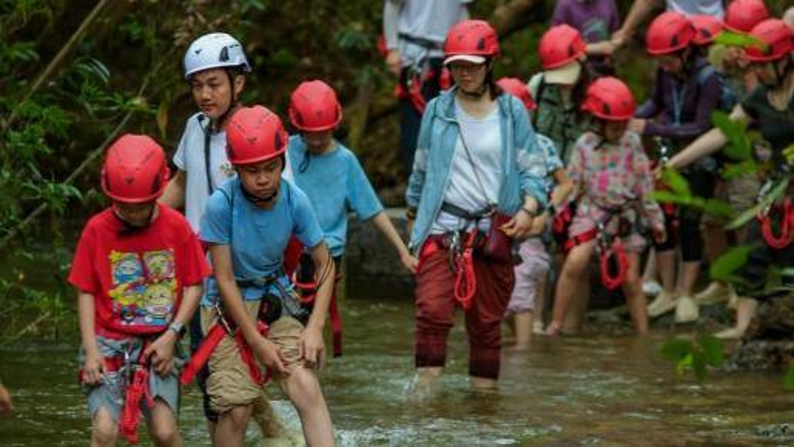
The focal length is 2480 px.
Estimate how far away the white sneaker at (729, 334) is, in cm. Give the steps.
Opposite edges: (714, 334), (744, 333)
Actual size across the view ≈ 18.3 cm
Apparent size = √((744 − 714)² + (334 − 333)²) = 30 px
Distance = focal length × actual size ÷ apparent size = 2480 × 18.3 ÷ 30 = 1512.8 cm
